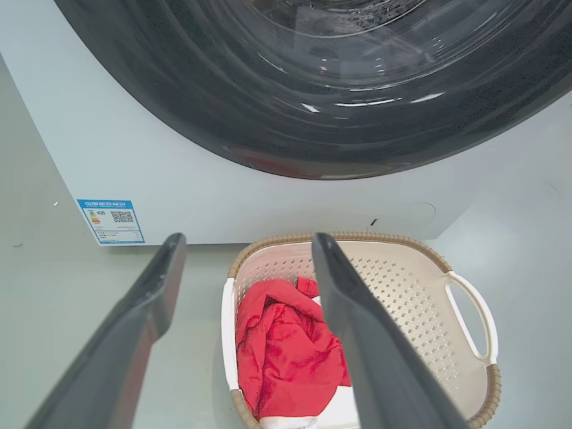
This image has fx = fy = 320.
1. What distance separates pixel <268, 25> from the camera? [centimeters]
About 28.8cm from the camera.
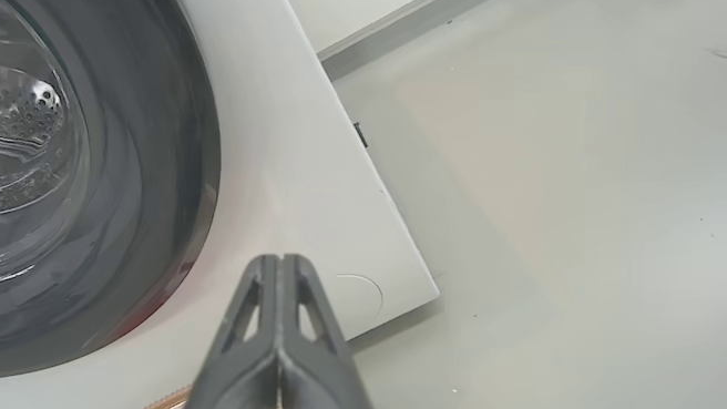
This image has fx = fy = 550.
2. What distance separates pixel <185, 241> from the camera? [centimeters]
About 44.1cm from the camera.
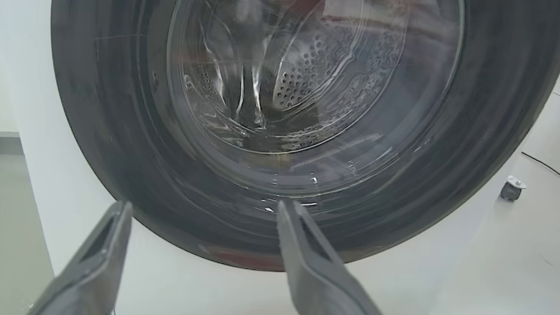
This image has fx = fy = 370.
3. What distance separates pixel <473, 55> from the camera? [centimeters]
About 42.3cm from the camera.
